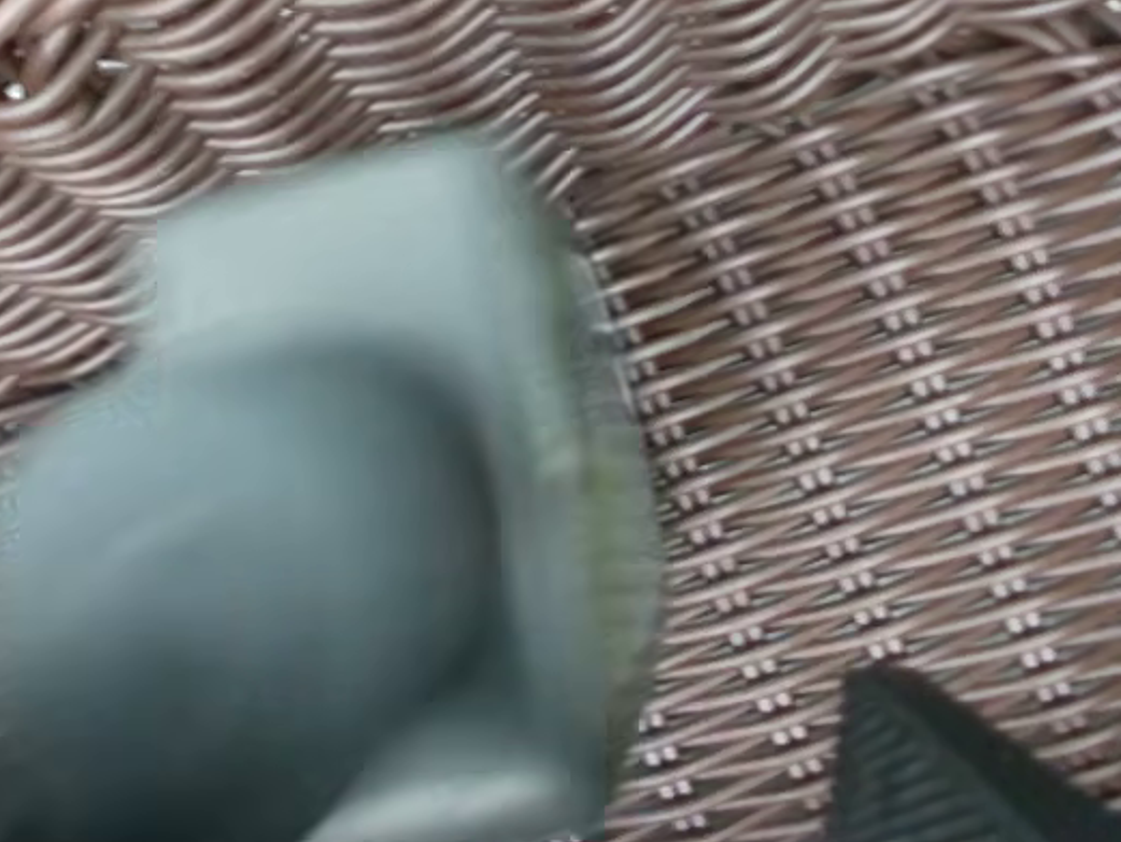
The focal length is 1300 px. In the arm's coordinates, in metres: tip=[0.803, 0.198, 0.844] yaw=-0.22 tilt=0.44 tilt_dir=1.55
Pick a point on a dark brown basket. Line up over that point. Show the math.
Dark brown basket: pixel (812, 102)
Going straight down, the gripper lands at: (518, 592)
Error right in the picture: about 0.049 m
Error up in the picture: about 0.081 m
Picture right, in the arm's axes = (cos(yaw), sin(yaw)) = (cos(-0.22), sin(-0.22)) = (0.976, -0.218)
Picture up, in the arm's axes = (-sin(yaw), cos(yaw)) = (0.218, 0.976)
Move = error right * picture right + error up * picture up = 0.049 * (0.976, -0.218) + 0.081 * (0.218, 0.976) = (0.065, 0.068) m
New position = tip + move = (0.803, 0.198) + (0.065, 0.068) = (0.868, 0.266) m
Length of the move = sqrt(0.065^2 + 0.068^2) = 0.094 m
Lined up to begin with (within 0.02 m)? 0.094 >= 0.02, so no
